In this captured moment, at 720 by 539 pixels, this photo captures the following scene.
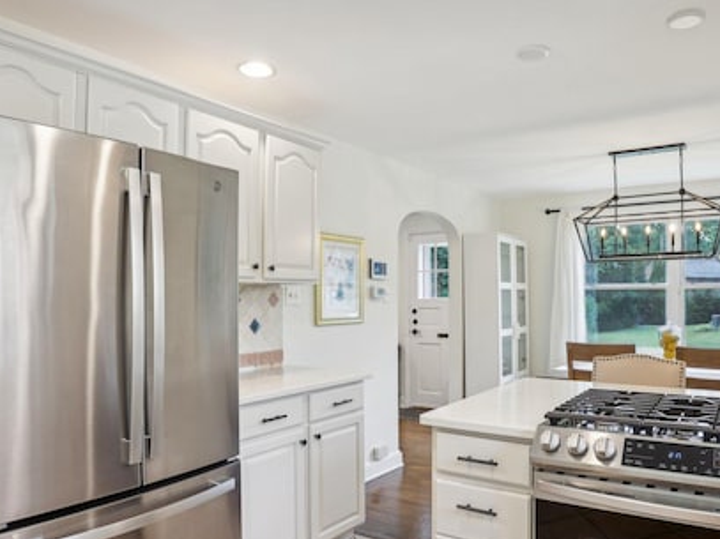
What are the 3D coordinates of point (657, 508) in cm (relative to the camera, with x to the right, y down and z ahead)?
(79, 64, 138)

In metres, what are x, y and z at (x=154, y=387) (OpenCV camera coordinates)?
(-0.63, 0.37, 1.85)

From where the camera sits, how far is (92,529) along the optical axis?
1715 mm

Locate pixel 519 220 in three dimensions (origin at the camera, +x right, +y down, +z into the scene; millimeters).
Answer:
(1729, -531, 5976)

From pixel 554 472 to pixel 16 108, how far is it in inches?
83.0

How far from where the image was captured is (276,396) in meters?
2.48

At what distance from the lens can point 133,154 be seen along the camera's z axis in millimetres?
1883

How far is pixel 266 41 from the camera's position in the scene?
8.07ft

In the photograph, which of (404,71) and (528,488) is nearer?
(528,488)

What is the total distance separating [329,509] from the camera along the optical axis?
274 cm

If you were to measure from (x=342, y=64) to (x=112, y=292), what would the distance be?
4.80ft

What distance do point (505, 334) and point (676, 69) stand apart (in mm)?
3161

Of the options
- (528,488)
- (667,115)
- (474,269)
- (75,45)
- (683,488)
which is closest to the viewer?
(683,488)

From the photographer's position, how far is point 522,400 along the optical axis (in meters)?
2.11

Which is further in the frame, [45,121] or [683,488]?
[45,121]

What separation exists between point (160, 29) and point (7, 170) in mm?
1014

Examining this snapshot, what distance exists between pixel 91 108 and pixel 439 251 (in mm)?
4473

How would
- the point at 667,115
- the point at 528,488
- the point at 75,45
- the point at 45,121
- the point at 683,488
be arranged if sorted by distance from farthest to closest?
the point at 667,115
the point at 75,45
the point at 45,121
the point at 528,488
the point at 683,488

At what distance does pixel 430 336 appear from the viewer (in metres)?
6.32

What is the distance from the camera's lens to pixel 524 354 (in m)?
5.67

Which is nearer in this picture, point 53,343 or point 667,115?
point 53,343

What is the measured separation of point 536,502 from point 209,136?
6.77 ft

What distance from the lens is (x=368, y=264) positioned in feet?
13.4
